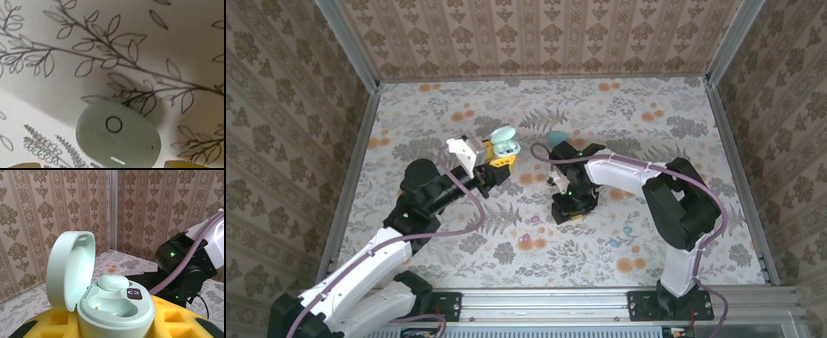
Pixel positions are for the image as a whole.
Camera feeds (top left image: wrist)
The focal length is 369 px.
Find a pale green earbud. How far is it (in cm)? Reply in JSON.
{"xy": [117, 140], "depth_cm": 8.7}
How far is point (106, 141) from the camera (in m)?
0.088
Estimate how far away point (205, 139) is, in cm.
9.4
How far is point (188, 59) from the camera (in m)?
0.084
